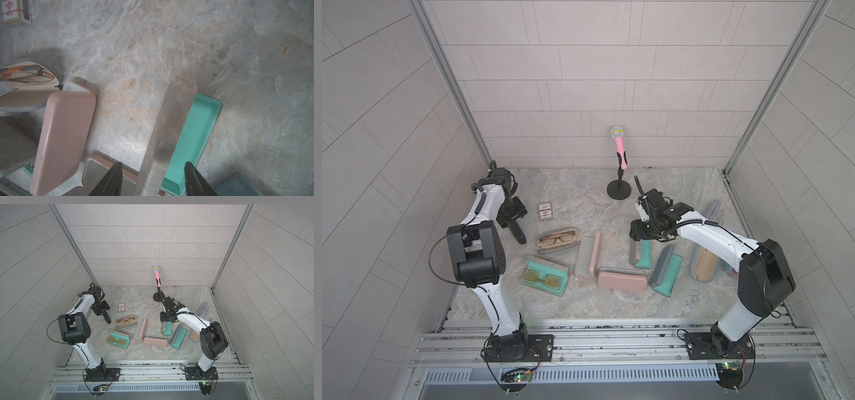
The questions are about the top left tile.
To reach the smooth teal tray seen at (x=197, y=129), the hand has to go right.
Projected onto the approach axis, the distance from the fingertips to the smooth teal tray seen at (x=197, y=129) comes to 7.2 centimetres.
